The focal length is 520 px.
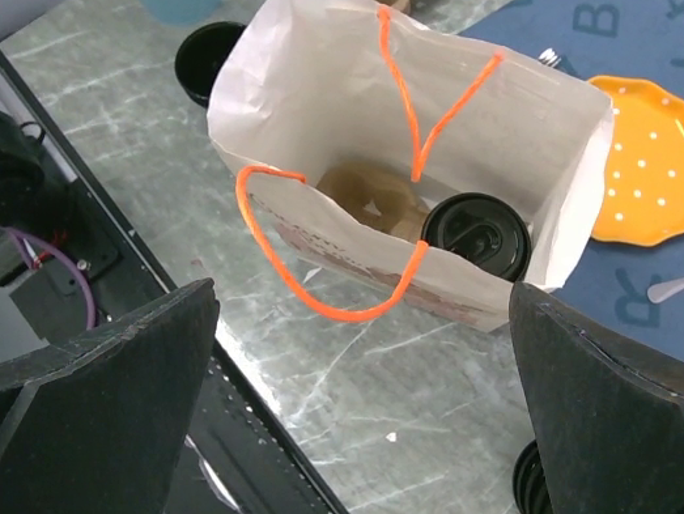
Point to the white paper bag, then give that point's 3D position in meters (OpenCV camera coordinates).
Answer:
(330, 77), at (-0.009, -0.133, 0.377)

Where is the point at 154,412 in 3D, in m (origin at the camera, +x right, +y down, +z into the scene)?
(-0.040, 0.034, 0.116)

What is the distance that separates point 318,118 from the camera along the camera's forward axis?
42.0cm

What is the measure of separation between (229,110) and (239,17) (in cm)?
40.4

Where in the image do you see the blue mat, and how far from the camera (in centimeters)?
[631, 11], 57.9 centimeters

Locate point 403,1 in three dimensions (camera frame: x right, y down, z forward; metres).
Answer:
(0.067, -0.281, 0.547)

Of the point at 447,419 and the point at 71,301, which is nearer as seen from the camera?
the point at 447,419

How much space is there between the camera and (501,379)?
49.4cm

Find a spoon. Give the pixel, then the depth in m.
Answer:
[666, 289], 0.493 m

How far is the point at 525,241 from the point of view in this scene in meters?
0.403

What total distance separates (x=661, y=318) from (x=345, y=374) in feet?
1.038

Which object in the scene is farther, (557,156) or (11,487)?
(557,156)

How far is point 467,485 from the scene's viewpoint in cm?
47.3

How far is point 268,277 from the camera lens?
0.547 metres

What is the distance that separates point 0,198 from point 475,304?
430mm

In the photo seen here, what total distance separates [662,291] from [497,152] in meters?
0.255

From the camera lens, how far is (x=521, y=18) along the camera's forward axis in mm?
590

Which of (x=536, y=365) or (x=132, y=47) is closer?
(x=536, y=365)

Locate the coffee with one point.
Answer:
(476,234)

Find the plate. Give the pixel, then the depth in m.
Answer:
(657,162), 0.521 m

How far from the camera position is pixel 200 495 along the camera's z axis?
0.493 m

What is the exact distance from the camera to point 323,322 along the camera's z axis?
52.9 centimetres
